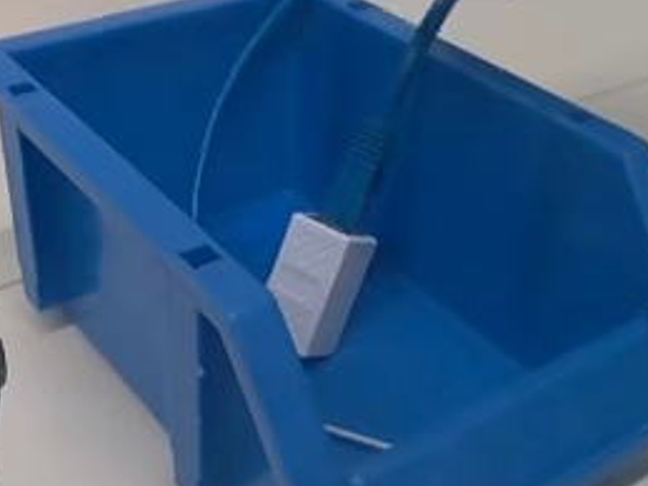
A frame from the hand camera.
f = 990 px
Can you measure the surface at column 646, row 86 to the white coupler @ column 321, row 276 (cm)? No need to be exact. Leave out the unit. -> 25
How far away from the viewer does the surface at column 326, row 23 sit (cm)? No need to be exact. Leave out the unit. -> 31
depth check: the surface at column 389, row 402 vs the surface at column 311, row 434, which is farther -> surface at column 389, row 402
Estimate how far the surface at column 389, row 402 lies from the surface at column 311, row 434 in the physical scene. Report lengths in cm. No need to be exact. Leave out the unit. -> 9
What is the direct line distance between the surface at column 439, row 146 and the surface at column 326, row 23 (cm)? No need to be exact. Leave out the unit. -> 6
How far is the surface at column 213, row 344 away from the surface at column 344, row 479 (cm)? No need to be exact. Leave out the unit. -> 4
